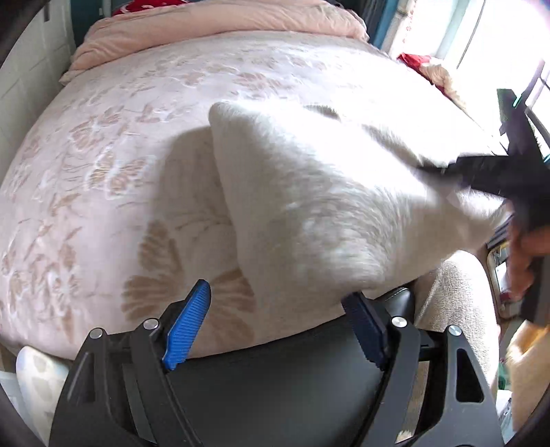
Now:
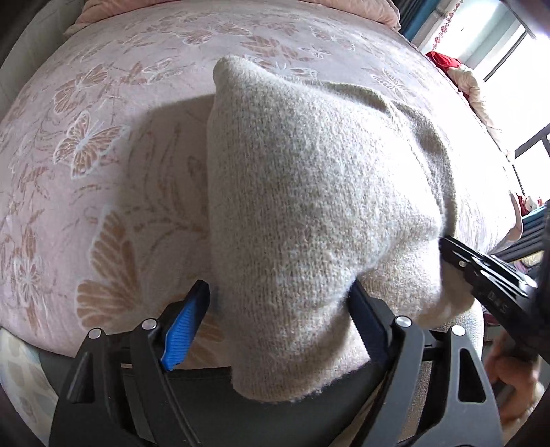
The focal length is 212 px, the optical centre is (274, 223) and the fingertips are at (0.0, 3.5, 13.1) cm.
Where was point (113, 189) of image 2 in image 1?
[152, 203]
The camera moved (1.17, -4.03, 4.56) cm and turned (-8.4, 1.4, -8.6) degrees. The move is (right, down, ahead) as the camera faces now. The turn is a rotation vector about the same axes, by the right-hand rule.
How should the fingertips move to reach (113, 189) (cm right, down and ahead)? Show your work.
Match in image 1: (152, 203)
Lens distortion: large, but it mostly cancels out here
Without the rotation = (152, 203) rotated by (8.4, -1.4, 8.6) degrees = (148, 151)
Disparity in y = 151 - 189 = -38 px
Pixels from centre = 151 - 223 = -72 px
Depth = (focal length × move down - pixels from centre × move ahead) / disparity = (212 × (-4.03) - (-72) × 4.56) / (-38) = (-854.36 - (-328.32)) / (-38) = -526.04 / (-38) = 13.8 cm
Right of the camera ≈ -13.4 cm
Down from the camera ≈ -2.9 cm
From the fingertips = (right, down, depth) - fingertips = (-13.4, -2.9, 13.8) - (0.0, 3.5, 13.1) = (-13.4, -6.4, 0.7) cm
Would the fingertips close on that exact spot? no
